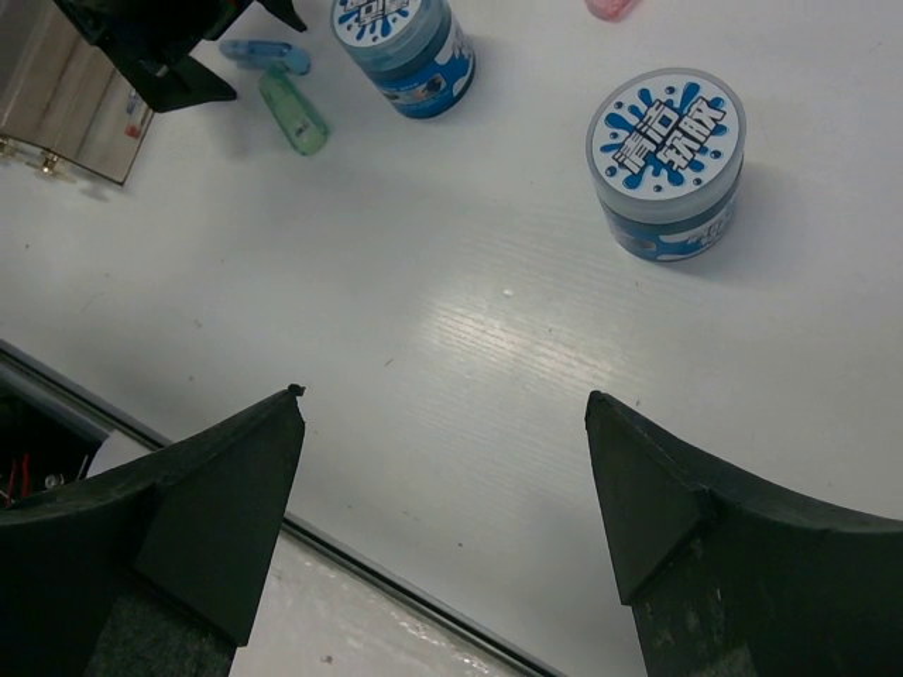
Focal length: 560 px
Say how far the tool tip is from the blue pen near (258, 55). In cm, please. I'd put it at 37.5 centimetres.
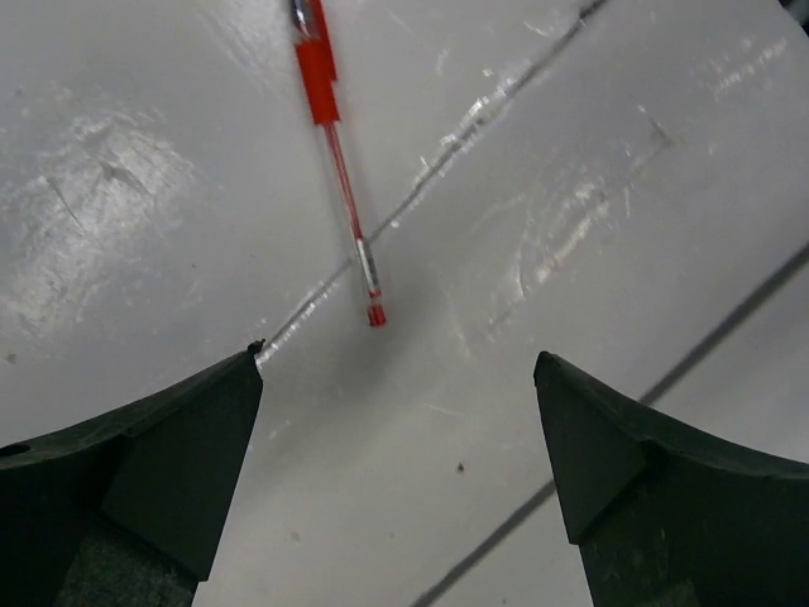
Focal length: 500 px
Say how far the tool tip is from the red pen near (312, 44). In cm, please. I'd put it at 12.1 centimetres.
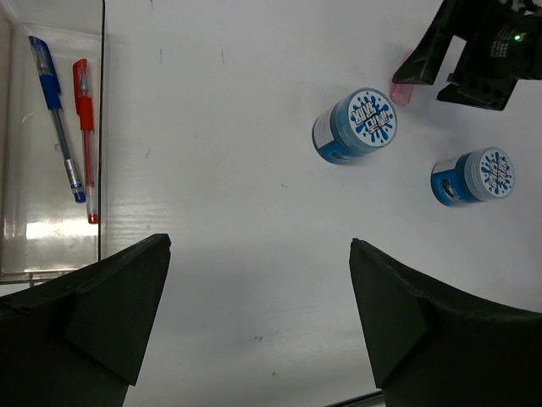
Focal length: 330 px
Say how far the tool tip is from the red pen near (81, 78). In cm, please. I'd put it at 25.7 centimetres.
